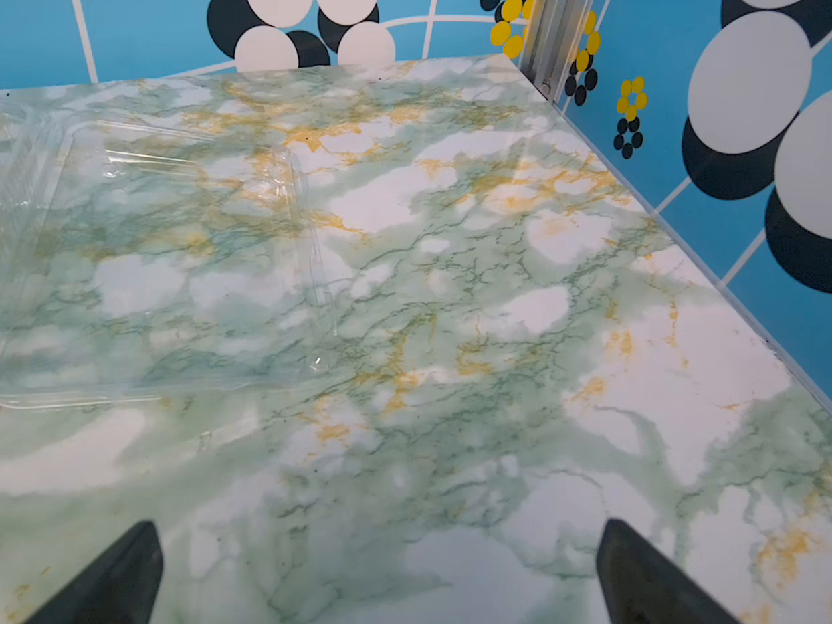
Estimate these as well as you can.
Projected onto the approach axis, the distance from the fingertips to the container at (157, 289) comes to 0.14 m.
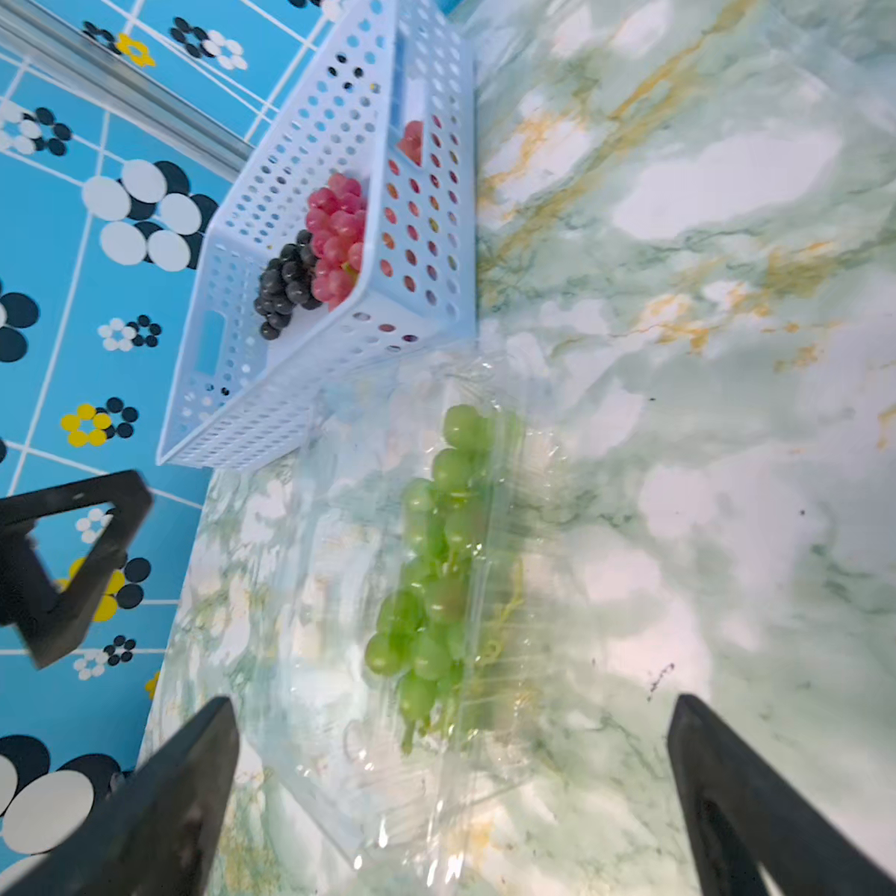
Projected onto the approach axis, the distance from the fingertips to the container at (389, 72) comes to 0.25 m.
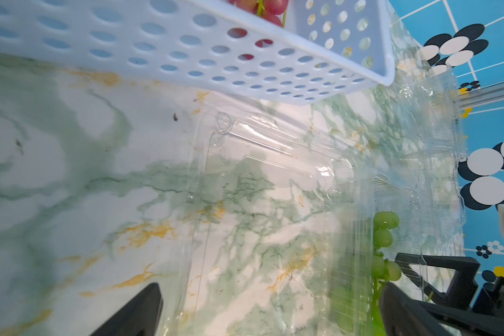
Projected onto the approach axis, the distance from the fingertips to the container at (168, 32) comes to 0.04 m.
